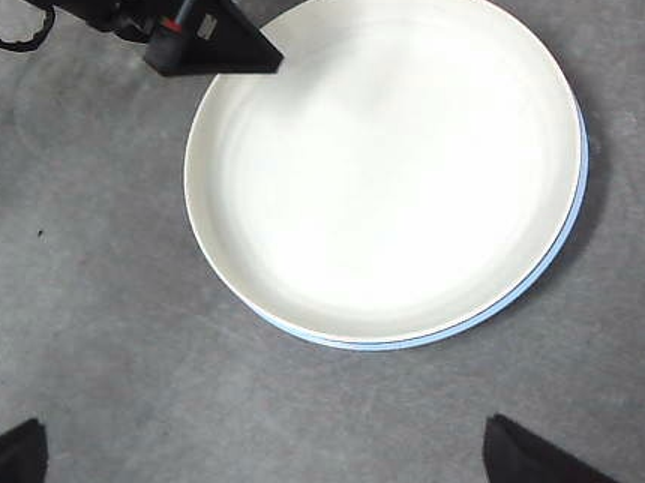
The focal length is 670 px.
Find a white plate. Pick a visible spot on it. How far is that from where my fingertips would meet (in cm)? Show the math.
Where the fingertips would meet: at (270, 439), depth ≈ 12.3 cm
White plate: at (387, 159), depth ≈ 37.7 cm
Forward = object depth − fingertip depth = 37.7 − 12.3 = 25.4 cm
Right of the fingertips ≈ 6.7 cm
Down from the fingertips ≈ -9.5 cm
Straight-line distance = √(forward² + right² + down²) = √(25.4² + 6.7² + (-9.5)²) = 27.9 cm
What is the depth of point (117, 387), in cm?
38.9
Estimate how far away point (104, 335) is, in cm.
40.4
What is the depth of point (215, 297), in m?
0.389
